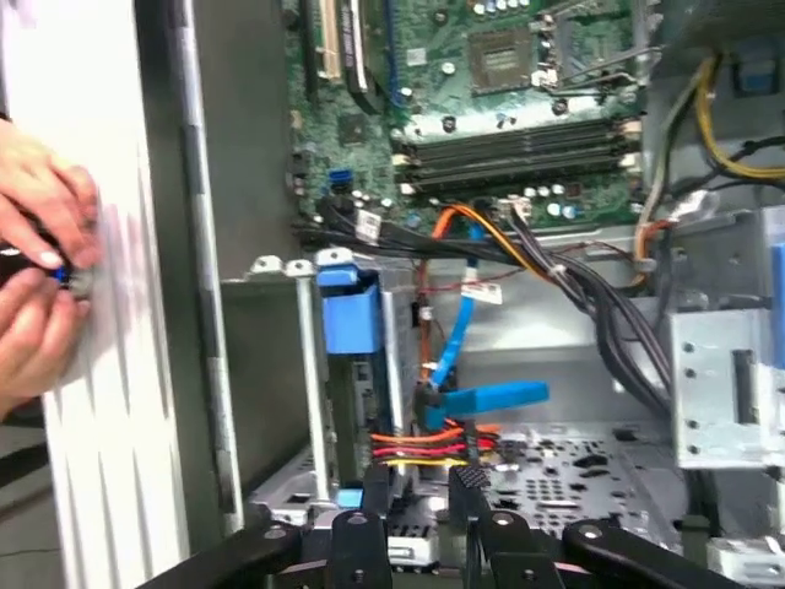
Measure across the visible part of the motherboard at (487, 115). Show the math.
Real span ≈ 24.6 cm
Edges: (291, 115), (640, 115)
Apparent span = 640 − 291 = 349 px
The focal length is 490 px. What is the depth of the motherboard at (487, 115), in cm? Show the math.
Depth = focal length × real span / apparent span = 490 × 24.6 / 349 = 34.5 cm
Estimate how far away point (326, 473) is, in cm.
23.5
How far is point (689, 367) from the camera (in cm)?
18.6
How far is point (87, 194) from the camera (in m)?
0.433
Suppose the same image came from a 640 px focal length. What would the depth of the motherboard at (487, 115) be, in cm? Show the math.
Depth = focal length × real span / apparent span = 640 × 24.6 / 349 = 45.1 cm
